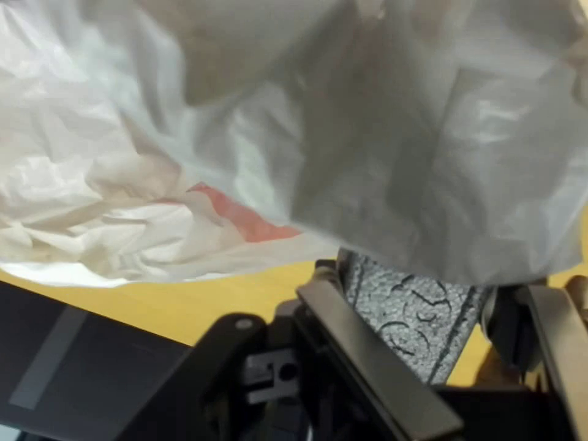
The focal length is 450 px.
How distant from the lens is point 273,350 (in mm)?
113

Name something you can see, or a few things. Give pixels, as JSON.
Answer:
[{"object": "grey speckled block", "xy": [402, 318]}]

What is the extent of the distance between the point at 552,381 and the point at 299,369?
0.194ft

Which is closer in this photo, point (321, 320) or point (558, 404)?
point (558, 404)

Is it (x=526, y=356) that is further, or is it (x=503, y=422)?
(x=526, y=356)

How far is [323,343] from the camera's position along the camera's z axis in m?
0.105

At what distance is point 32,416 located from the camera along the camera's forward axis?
2.355ft

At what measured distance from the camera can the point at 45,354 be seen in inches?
28.95

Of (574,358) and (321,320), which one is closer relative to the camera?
(574,358)

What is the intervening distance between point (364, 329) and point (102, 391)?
0.784 metres

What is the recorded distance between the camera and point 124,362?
30.98 inches

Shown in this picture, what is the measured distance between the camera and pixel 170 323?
69.1 centimetres

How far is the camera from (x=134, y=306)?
669 mm

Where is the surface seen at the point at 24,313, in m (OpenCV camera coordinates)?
(-0.413, 0.144, 0.724)

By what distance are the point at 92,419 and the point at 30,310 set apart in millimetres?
202

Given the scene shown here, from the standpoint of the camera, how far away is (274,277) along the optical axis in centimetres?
53.8

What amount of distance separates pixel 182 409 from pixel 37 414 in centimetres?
78.2

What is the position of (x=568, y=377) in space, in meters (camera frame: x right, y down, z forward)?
(0.055, 0.031, 0.086)
